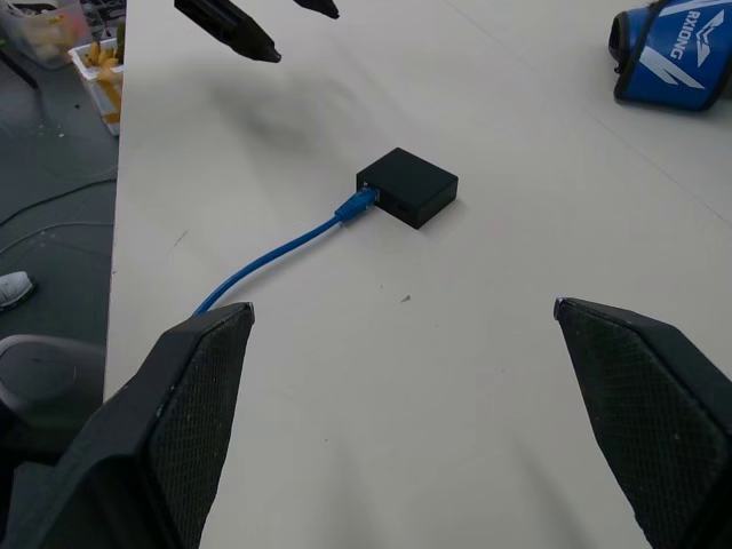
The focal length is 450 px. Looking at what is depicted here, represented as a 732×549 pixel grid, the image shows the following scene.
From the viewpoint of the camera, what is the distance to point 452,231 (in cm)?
29.8

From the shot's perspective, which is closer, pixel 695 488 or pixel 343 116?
pixel 695 488

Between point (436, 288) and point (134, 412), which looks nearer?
point (134, 412)

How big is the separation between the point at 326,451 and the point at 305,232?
0.467 ft

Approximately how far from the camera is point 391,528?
0.605 feet

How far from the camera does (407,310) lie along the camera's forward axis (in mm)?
257

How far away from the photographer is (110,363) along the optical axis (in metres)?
0.24

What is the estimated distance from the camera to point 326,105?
1.303 ft

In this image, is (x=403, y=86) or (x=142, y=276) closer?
(x=142, y=276)

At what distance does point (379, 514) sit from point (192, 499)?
142 mm

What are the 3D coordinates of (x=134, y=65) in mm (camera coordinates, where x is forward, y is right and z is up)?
(457, -233, 214)

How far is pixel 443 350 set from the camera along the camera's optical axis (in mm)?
239

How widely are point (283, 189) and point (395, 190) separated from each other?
86 millimetres

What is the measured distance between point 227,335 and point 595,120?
0.41 meters

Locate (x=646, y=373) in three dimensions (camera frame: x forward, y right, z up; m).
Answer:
(0.071, 0.045, -0.016)

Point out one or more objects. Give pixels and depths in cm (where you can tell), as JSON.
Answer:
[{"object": "box", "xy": [411, 187], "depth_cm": 29.4}, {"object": "cable", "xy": [276, 257]}]

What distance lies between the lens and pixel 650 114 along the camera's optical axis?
1.295 ft

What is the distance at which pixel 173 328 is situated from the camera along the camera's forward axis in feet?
0.26
